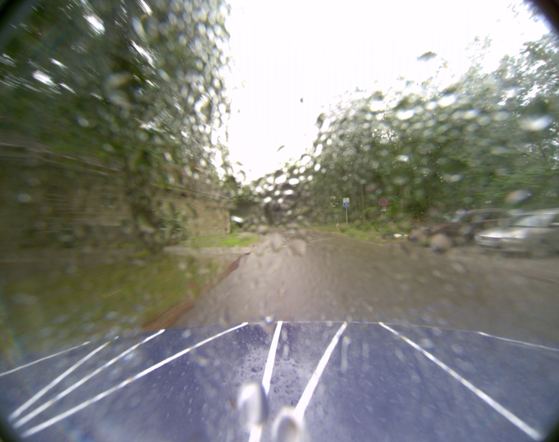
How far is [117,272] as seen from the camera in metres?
5.41

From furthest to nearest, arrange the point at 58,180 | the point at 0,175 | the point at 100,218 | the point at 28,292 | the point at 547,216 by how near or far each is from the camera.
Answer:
the point at 100,218 → the point at 58,180 → the point at 0,175 → the point at 547,216 → the point at 28,292

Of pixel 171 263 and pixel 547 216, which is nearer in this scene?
pixel 171 263

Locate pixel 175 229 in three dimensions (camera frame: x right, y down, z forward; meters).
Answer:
(-8.59, 0.47, 16.00)

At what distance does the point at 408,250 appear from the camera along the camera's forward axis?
32.8ft

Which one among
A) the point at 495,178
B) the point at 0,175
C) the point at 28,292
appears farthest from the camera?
the point at 495,178

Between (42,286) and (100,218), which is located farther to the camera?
(100,218)

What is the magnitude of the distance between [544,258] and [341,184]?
68.3 ft

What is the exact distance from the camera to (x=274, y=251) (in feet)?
36.5

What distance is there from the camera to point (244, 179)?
6250 cm

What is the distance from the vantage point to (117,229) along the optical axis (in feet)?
37.3

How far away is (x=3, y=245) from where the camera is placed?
26.6ft

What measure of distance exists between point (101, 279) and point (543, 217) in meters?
13.8

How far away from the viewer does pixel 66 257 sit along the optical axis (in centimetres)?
805

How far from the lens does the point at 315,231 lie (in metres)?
26.2

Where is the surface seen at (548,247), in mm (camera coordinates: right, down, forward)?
(8603, 788, 6314)

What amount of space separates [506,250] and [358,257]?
462 cm

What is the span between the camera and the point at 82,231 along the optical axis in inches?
381

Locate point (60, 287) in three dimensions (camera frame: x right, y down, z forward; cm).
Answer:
(-481, 140, 430)

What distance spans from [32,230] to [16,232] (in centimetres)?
43

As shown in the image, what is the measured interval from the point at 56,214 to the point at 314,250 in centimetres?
1276

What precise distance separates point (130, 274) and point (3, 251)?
786cm

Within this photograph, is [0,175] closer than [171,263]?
No
